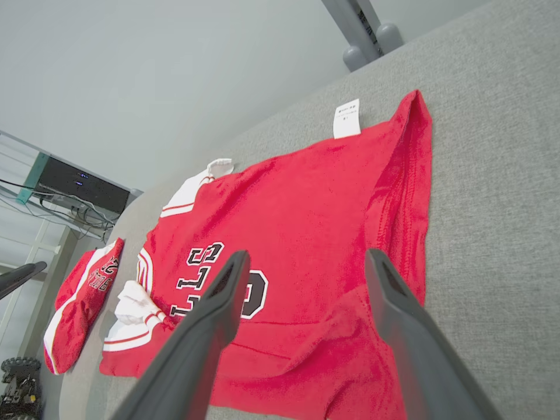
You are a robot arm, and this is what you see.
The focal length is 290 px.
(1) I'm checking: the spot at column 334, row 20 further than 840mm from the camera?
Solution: Nope.
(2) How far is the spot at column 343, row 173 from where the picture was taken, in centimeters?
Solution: Approximately 25cm.
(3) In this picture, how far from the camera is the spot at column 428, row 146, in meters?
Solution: Approximately 0.21m.
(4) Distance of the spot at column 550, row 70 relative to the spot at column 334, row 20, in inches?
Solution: Approximately 17in.
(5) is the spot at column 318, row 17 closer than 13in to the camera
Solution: Nope.
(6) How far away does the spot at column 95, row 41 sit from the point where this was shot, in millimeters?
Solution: Approximately 621mm.
